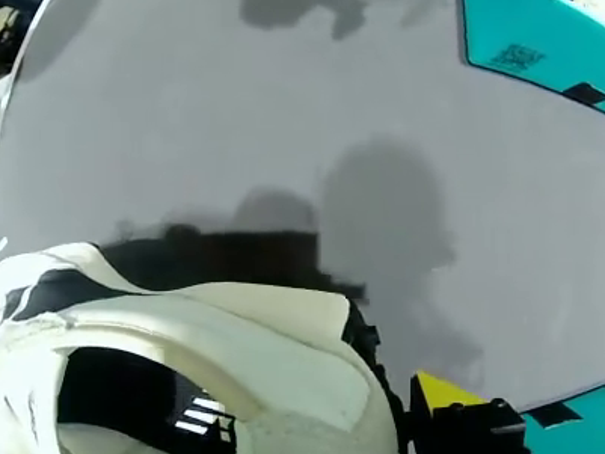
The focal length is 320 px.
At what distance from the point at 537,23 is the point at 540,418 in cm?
41.8

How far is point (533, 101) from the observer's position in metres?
0.265

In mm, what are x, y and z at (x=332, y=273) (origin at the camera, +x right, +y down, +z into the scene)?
(26, 40, 274)

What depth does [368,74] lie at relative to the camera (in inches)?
10.69

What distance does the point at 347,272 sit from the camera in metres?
0.273

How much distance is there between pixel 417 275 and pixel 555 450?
0.243 m

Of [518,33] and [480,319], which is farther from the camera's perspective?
[480,319]

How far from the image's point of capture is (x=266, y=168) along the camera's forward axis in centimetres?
27.5

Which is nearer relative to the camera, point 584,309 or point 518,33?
point 518,33

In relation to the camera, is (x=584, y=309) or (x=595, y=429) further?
(x=584, y=309)

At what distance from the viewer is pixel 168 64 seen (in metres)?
0.278

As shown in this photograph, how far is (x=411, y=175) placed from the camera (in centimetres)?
27.1

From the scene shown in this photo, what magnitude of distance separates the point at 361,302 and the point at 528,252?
18.4cm

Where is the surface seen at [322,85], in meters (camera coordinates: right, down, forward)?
(0.013, -0.130, 0.273)

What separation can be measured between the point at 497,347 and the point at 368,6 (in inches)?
15.11

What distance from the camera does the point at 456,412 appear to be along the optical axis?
67 mm

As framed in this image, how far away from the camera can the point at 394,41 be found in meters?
0.271

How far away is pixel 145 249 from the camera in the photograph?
0.279 meters

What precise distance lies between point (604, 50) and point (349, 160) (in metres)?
0.267

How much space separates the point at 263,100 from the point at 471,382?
1.141ft

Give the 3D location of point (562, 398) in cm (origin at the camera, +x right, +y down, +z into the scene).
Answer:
(32.7, 22.2, 26.6)
